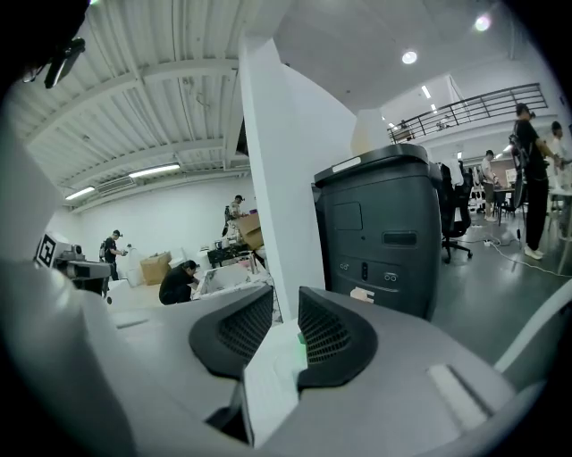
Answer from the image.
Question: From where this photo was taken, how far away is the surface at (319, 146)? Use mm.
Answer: I'd say 1857 millimeters.

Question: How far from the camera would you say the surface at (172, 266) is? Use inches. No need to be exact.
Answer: The surface at (172, 266) sits about 114 inches away.

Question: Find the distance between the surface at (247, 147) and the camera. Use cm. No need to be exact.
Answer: 278 centimeters from the camera.

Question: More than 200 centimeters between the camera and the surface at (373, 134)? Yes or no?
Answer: no

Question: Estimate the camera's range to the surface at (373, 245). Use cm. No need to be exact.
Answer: Maybe 50 centimeters.

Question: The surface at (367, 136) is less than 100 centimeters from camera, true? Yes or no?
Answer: no

